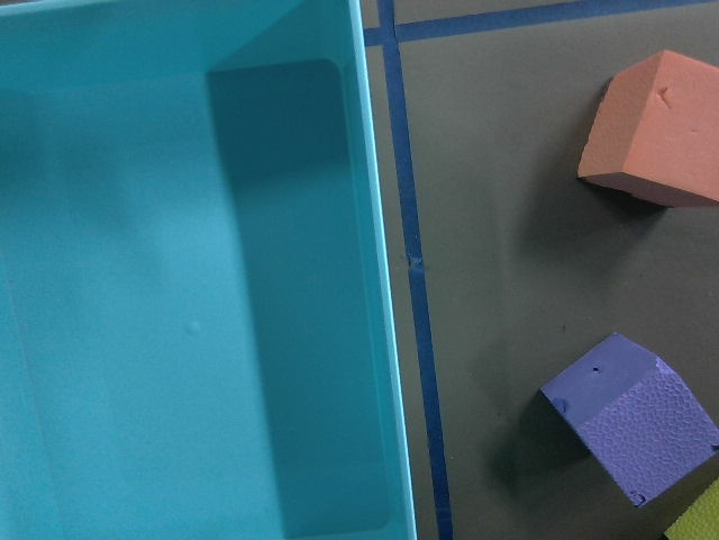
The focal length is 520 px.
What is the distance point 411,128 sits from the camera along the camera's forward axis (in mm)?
311

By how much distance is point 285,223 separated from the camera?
0.32m

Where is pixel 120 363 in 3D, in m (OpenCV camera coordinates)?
(-0.151, 0.057, 0.330)

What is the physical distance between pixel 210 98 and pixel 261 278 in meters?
0.11

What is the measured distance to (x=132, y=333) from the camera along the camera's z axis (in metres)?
0.33

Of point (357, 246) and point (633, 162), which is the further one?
point (357, 246)

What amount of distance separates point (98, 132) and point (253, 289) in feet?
0.42

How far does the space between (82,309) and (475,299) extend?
0.24 m

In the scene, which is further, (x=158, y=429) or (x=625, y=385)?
(x=158, y=429)

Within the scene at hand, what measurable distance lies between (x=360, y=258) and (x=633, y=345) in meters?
0.17

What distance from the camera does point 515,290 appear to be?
0.33 m

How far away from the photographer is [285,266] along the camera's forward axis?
321 mm

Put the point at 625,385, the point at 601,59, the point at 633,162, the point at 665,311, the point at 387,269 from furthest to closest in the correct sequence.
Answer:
the point at 665,311 → the point at 601,59 → the point at 625,385 → the point at 633,162 → the point at 387,269

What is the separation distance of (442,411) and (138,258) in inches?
8.38

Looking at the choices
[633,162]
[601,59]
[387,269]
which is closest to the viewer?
[387,269]

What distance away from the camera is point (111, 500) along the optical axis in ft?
1.13

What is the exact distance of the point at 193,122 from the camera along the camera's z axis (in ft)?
1.01

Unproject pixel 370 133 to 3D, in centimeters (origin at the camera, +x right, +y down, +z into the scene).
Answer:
(0.4, -5.7, 21.2)

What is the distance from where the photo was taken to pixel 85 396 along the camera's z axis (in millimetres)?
333

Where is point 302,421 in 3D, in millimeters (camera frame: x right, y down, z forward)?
(-37, 95, 336)

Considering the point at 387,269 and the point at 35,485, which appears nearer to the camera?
the point at 387,269

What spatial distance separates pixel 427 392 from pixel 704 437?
0.15m

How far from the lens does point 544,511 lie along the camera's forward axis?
34.8 cm
